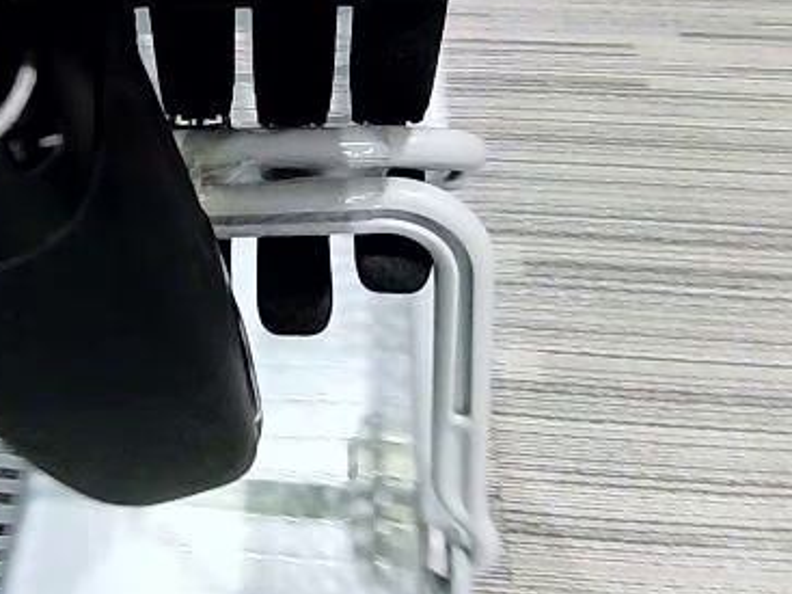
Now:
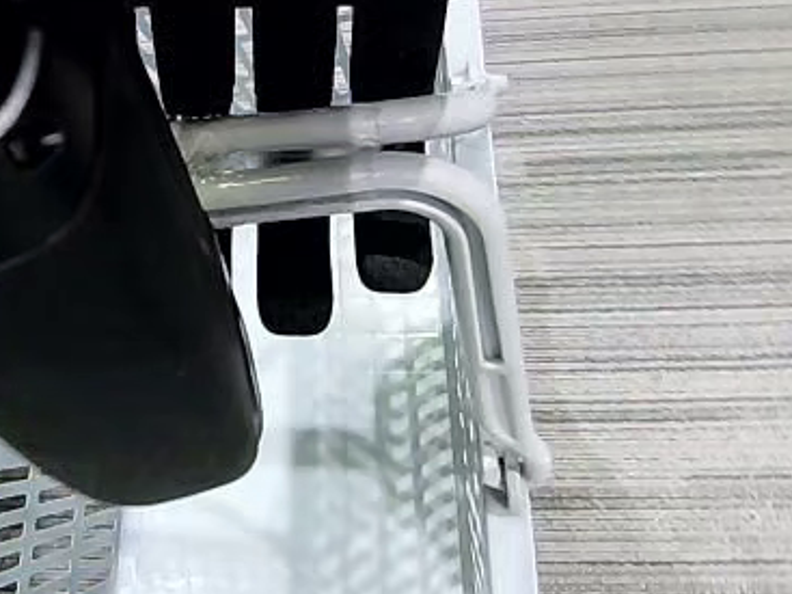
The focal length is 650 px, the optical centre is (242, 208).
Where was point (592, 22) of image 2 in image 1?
[593, 128]
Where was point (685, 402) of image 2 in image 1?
[672, 526]
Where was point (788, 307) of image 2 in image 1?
[778, 435]
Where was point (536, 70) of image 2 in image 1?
[537, 170]
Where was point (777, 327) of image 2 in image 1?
[767, 454]
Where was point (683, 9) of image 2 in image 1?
[681, 124]
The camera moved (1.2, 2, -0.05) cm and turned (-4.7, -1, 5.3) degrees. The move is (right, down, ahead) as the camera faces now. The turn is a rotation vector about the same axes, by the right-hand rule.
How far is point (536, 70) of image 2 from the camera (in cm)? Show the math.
Match in image 1: (537, 170)
Lens distortion: small
With the camera's turn undone = (537, 170) rotated by (4.7, 1, -5.3) degrees = (546, 87)
Parallax in y = 87 − 70 = 17 px
Pixels from centre = 87 − 208 = -121 px
Depth = (focal length × move down − pixels from centre × move ahead) / parallax = (650 × 2 − (-121) × (-0.05)) / 17 = (1300 − 6.05) / 17 = 1293.95 / 17 = 76.1 cm
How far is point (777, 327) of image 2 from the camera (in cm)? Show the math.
Match in image 1: (767, 454)
Lens distortion: small
With the camera's turn undone = (767, 454) rotated by (4.7, 1, -5.3) degrees = (791, 349)
Parallax in y = 349 − 327 = 22 px
Pixels from centre = 349 − 208 = 141 px
Depth = (focal length × move down − pixels from centre × move ahead) / parallax = (650 × 2 − 141 × (-0.05)) / 22 = (1300 − (-7.05)) / 22 = 1307.05 / 22 = 59.4 cm
